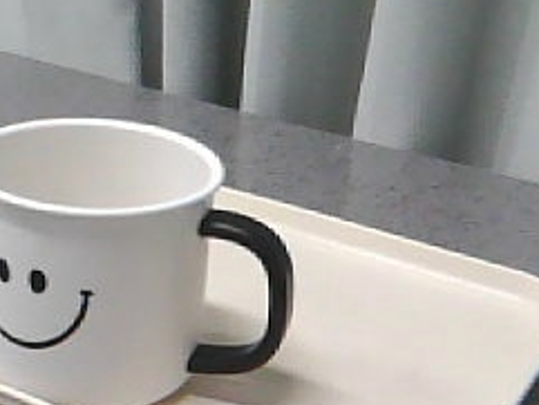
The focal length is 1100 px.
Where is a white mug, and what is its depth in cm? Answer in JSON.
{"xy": [95, 218], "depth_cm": 35.8}
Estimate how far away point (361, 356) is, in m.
0.461
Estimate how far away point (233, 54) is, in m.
0.779
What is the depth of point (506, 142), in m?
0.693
